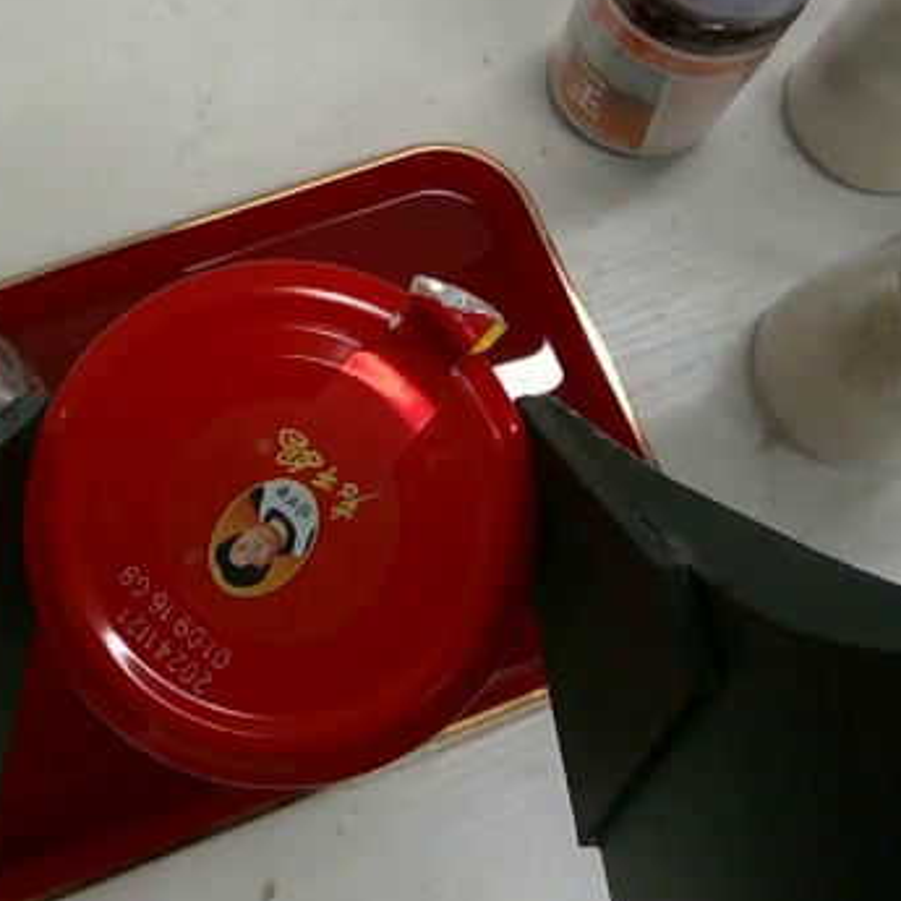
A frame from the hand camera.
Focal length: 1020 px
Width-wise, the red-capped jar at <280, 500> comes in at 0.06 meters.
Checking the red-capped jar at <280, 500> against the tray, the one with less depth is the red-capped jar.
